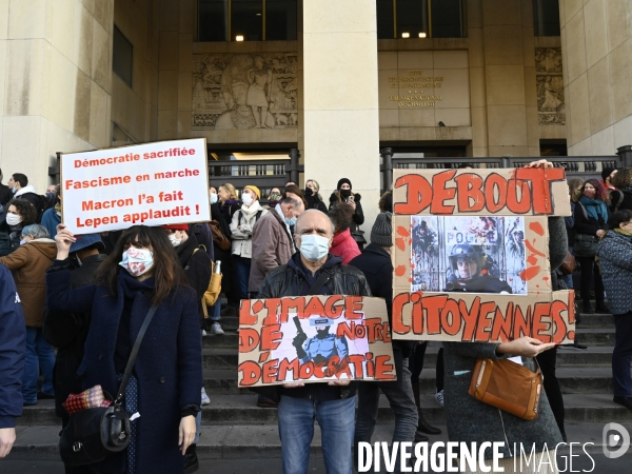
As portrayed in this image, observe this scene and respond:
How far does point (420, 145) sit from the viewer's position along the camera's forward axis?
19516 millimetres

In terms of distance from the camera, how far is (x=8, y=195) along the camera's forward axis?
874cm

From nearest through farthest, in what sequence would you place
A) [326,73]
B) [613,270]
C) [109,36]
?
[613,270] < [326,73] < [109,36]

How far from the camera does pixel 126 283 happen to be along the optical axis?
310 centimetres

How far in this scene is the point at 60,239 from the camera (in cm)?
347

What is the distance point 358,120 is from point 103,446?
909cm

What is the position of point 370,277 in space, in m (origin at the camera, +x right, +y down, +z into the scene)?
(0.41, 0.31, 4.16)

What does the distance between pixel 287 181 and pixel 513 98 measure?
10.3 m

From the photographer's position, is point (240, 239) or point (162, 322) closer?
point (162, 322)

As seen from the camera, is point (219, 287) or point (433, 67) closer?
point (219, 287)

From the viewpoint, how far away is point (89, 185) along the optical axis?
3.78 meters

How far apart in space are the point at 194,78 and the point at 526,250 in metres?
18.2

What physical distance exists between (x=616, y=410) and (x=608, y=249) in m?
1.78

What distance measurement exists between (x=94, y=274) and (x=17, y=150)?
30.6ft

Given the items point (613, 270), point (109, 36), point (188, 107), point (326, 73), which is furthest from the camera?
point (188, 107)

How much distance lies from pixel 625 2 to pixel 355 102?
21.7 ft

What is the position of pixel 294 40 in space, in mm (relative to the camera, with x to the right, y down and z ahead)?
(-768, -6986, 19344)

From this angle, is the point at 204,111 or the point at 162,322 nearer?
the point at 162,322

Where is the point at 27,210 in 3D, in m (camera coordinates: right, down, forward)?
(-3.56, -0.33, 6.73)

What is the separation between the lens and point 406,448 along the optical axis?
419cm

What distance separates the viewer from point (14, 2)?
11.5 metres

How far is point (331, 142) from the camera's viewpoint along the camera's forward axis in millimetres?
10992

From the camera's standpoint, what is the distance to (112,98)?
622 inches
